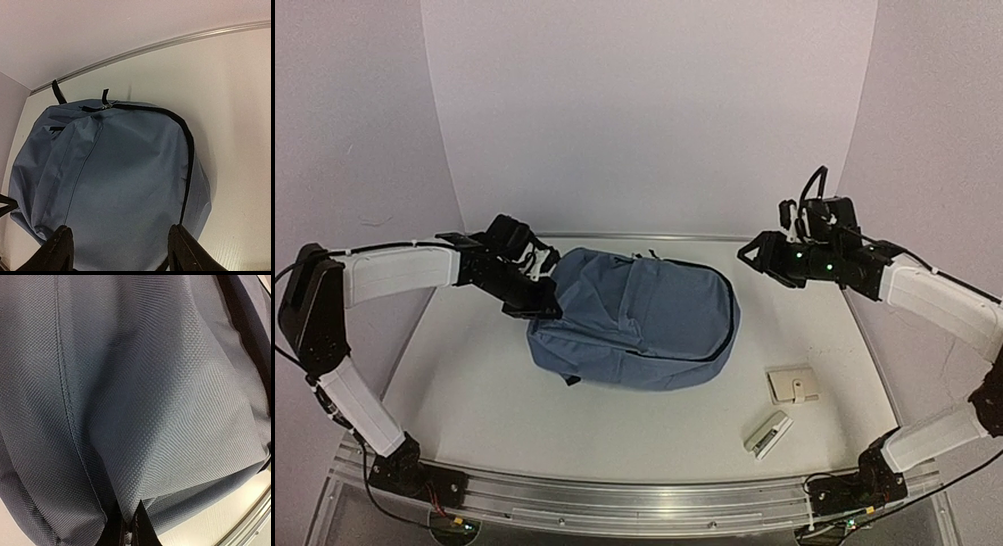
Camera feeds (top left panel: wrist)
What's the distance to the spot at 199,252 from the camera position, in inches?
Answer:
Somewhere near 2.6 in.
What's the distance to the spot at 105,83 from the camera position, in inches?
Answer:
Somewhere near 20.5 in.
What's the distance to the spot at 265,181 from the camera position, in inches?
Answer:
Somewhere near 9.9 in.
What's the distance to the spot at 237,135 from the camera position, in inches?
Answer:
Somewhere near 11.8 in.
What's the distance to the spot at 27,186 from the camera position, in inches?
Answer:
Somewhere near 13.5 in.
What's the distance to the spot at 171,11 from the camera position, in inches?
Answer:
Somewhere near 15.4 in.
